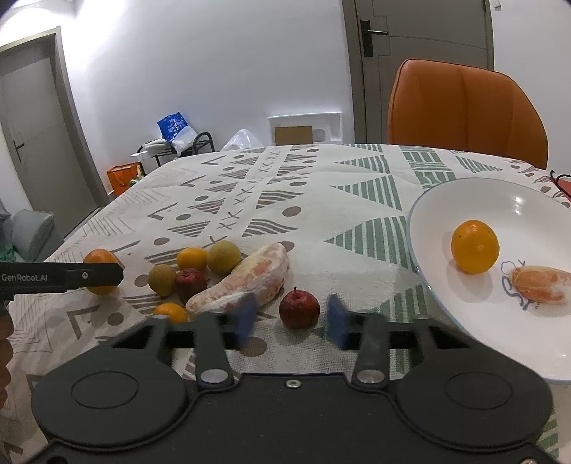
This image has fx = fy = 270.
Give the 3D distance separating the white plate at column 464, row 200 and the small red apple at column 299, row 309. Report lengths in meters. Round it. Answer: 0.17
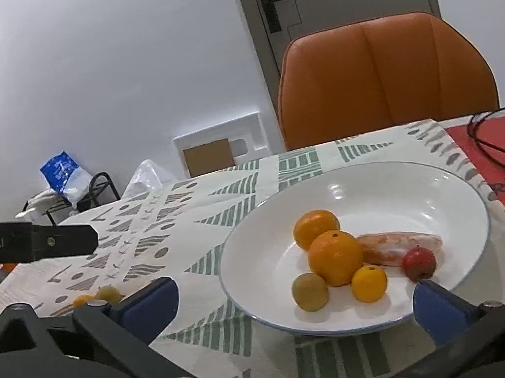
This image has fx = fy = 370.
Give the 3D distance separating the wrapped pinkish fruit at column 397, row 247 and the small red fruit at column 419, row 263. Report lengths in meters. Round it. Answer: 0.03
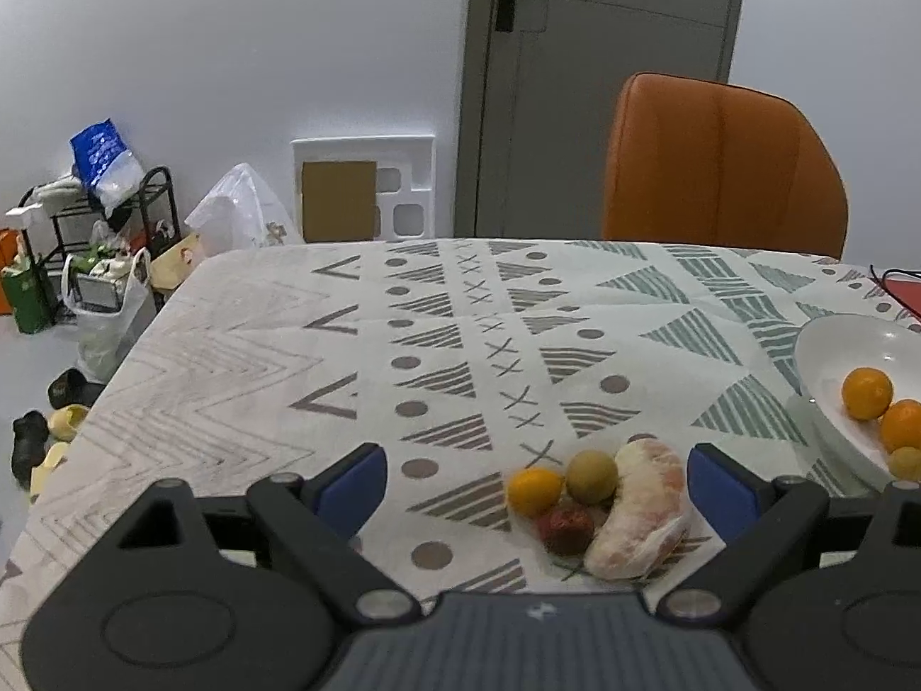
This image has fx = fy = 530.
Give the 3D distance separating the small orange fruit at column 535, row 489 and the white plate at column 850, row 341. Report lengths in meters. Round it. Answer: 0.28
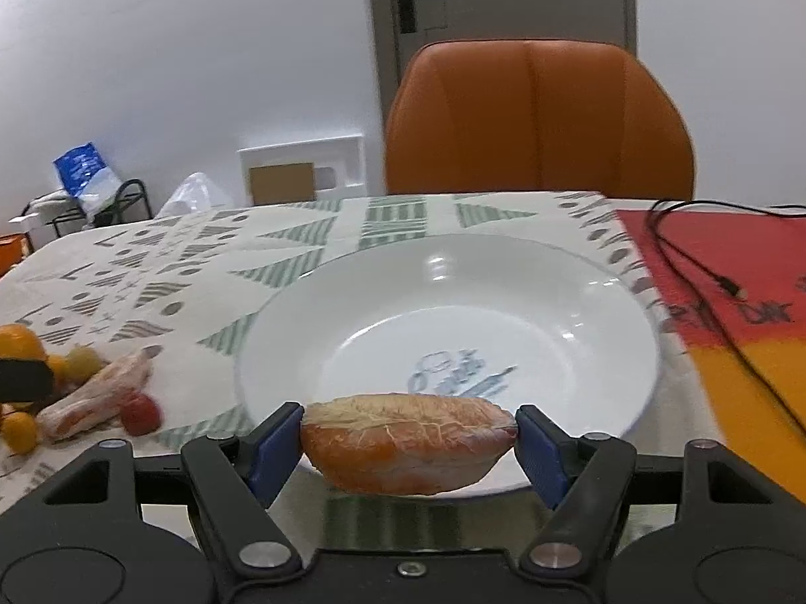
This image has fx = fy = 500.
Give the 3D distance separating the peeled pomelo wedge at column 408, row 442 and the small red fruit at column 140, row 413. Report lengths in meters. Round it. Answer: 0.18
